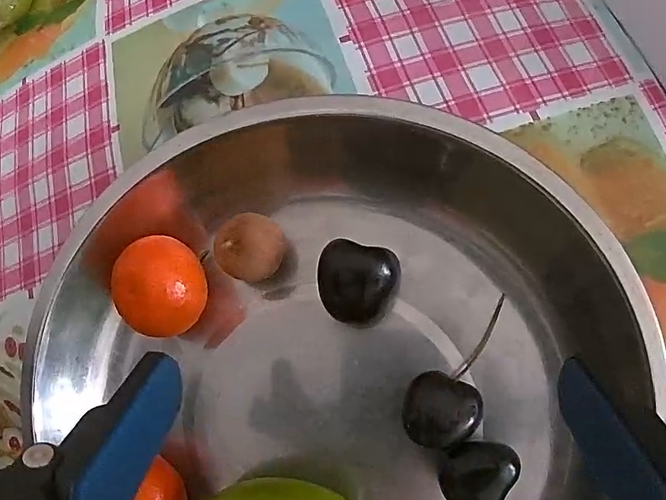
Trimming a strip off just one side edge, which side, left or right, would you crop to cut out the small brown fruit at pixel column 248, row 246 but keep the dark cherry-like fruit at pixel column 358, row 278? Left
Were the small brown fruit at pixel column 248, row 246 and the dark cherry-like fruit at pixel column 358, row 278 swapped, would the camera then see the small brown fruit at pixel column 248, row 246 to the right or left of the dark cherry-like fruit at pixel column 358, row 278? Right
